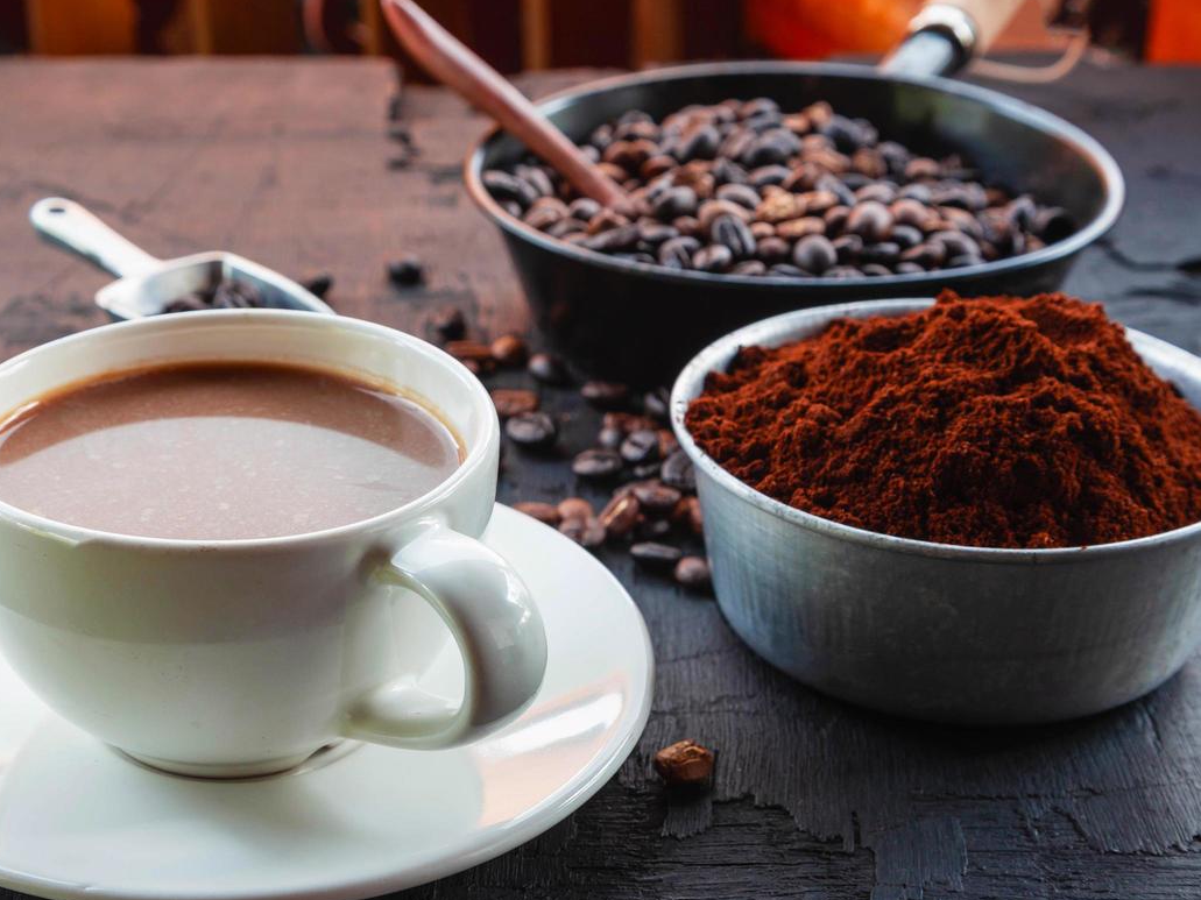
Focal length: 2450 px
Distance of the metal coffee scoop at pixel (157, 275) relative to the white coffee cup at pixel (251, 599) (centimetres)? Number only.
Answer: 19.0
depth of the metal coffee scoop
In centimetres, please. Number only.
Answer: 59.6
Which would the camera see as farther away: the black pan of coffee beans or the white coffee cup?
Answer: black pan of coffee beans
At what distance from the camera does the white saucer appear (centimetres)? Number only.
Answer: 43.4
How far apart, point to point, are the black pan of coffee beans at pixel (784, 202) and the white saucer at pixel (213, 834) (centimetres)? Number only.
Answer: 24.5
